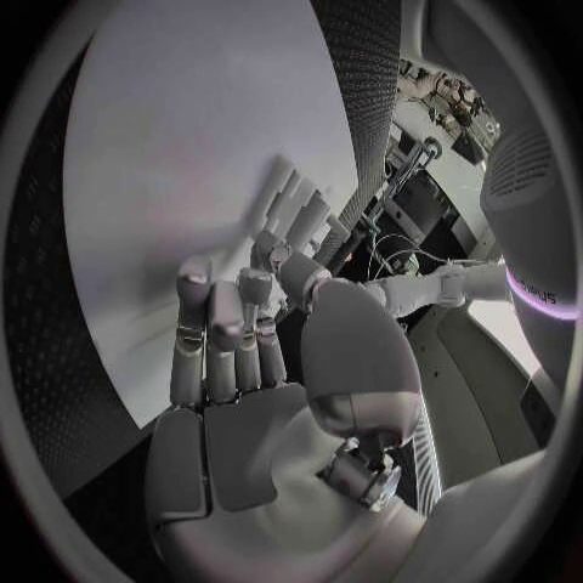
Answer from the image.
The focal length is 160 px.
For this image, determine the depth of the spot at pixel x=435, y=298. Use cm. 41.7 centimeters.
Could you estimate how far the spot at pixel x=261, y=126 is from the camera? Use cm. 7.3 centimeters.
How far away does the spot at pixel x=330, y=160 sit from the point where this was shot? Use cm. 15.4 centimeters.
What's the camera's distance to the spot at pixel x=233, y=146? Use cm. 6.9 centimeters.
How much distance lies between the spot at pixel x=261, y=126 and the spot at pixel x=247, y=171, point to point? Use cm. 2.3 centimeters.
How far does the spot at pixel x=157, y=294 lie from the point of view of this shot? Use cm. 8.7 centimeters.
